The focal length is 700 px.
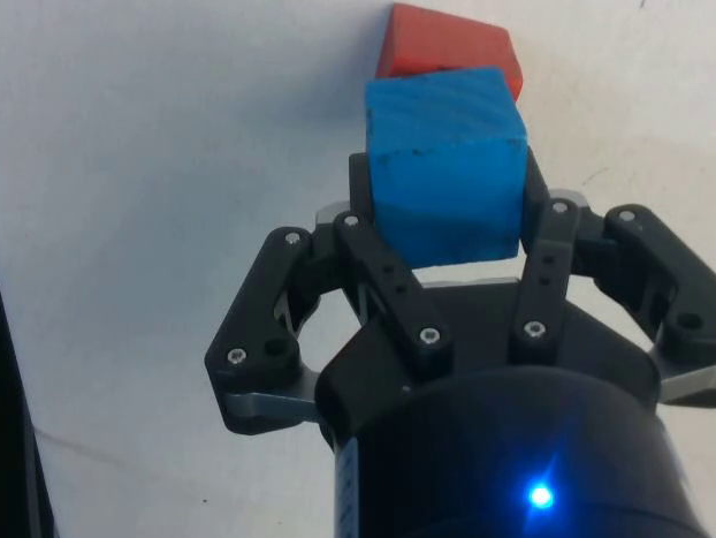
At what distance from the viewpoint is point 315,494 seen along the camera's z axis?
0.54m

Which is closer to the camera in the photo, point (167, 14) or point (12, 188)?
point (167, 14)

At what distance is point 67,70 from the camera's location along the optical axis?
31.7cm

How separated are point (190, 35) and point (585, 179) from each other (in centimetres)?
19.7

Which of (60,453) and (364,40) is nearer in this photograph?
(364,40)

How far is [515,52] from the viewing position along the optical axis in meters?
0.31

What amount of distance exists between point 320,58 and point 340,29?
16 mm

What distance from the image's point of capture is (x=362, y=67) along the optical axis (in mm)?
312

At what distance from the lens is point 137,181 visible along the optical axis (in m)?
0.35

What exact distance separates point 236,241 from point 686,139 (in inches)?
9.02

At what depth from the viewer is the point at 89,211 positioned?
36.8 cm

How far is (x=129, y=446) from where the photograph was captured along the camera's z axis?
1.658ft

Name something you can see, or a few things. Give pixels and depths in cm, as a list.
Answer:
- red cube [446, 47]: 26.9 cm

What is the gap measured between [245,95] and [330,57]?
0.143 feet

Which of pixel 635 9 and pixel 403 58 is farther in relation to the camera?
pixel 635 9

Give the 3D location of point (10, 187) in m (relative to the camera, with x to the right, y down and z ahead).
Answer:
(-0.176, -0.041, 0.358)

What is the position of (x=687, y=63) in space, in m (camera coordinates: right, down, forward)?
(0.143, -0.089, 0.308)

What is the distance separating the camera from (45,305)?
41.3 cm
